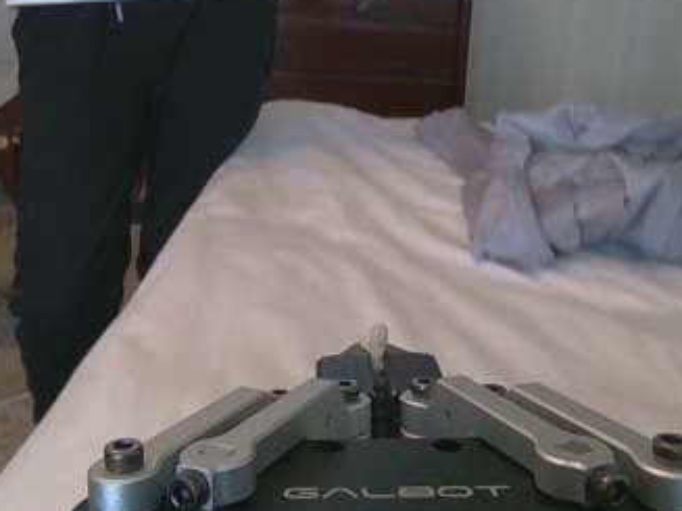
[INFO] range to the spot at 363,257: 824 mm
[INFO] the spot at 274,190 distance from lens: 1002 mm
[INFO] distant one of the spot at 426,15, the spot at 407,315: The spot at 426,15
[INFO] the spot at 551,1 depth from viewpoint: 3151 mm
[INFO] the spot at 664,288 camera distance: 780 mm
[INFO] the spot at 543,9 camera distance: 3165 mm
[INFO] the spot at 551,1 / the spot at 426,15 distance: 720 mm
